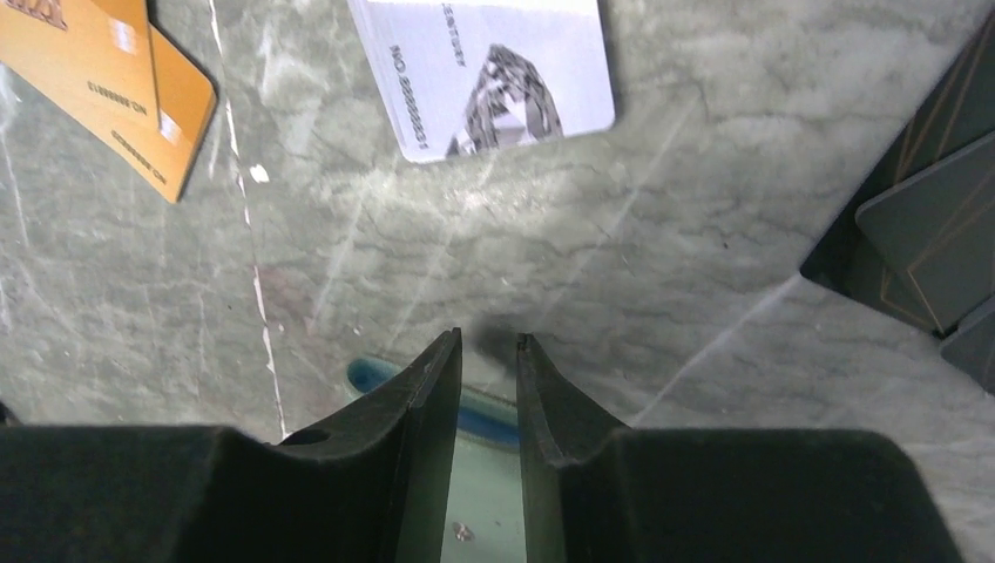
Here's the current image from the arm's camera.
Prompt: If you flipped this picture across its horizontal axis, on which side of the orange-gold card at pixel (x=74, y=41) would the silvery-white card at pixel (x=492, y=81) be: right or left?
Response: right

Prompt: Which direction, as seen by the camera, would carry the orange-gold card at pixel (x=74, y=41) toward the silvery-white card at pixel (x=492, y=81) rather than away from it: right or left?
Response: right

